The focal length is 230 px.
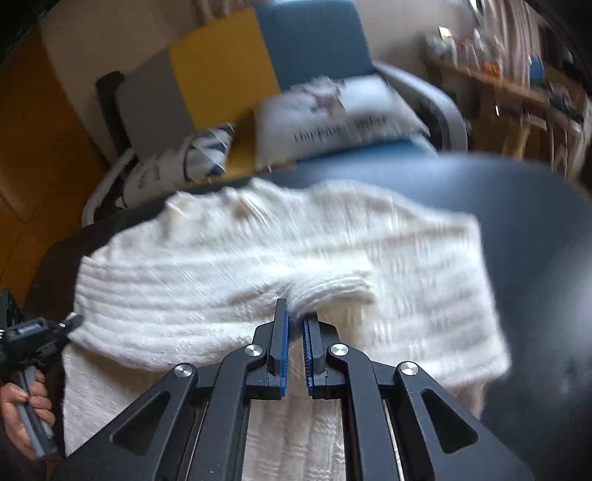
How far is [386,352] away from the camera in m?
0.14

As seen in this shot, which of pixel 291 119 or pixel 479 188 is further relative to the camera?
pixel 291 119

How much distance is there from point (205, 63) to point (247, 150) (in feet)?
1.39

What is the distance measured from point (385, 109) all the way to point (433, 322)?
65.5 cm

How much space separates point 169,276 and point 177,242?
0.151ft

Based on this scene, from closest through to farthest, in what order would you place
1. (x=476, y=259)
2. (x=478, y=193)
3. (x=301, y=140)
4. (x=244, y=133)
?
(x=476, y=259) < (x=478, y=193) < (x=301, y=140) < (x=244, y=133)

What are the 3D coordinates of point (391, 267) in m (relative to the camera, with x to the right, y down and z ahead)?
(0.085, 0.016, 0.180)

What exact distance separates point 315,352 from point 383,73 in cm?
91.9

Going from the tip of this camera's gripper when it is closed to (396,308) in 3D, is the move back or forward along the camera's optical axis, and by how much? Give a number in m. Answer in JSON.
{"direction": "forward", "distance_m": 0.036}

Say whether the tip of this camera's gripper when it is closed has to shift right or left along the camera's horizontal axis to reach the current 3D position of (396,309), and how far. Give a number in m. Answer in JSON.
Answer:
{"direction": "right", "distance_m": 0.083}

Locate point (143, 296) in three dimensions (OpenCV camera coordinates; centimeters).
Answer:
(-16.9, 5.6, 21.5)

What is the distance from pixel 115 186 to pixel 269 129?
710 mm

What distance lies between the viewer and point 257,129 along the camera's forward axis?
692mm

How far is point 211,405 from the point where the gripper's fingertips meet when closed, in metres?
0.08

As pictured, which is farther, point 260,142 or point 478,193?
point 260,142

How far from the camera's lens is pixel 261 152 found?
2.174 ft

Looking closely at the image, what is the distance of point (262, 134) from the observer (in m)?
0.66

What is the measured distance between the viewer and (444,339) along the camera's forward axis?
5.38 inches

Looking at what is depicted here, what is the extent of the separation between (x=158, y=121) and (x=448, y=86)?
1473 millimetres

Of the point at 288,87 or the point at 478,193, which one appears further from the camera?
the point at 288,87

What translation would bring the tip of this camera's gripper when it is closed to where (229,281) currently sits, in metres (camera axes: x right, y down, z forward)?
(-0.057, -0.006, 0.070)

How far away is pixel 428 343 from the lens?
0.14 meters

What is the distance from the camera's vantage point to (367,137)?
1.946 ft

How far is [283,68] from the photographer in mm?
651

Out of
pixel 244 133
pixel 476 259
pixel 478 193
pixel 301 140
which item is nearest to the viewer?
pixel 476 259

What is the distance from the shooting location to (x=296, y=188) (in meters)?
0.29

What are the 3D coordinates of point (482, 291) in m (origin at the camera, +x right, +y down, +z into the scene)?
(0.161, 0.037, 0.140)
